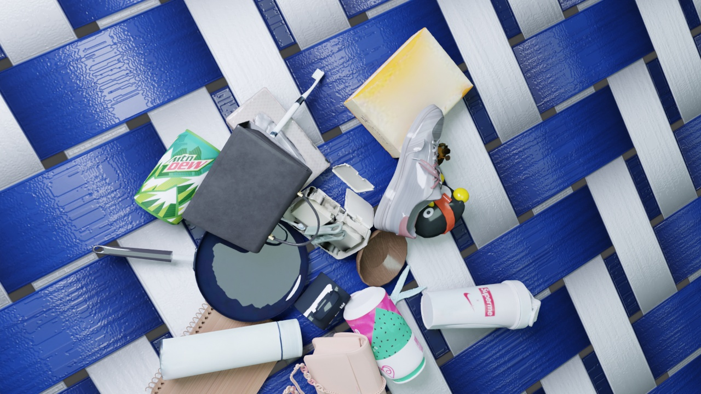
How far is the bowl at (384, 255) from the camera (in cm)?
93.5
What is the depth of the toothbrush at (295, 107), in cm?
87.2
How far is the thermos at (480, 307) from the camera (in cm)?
97.3
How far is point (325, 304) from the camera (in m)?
0.852
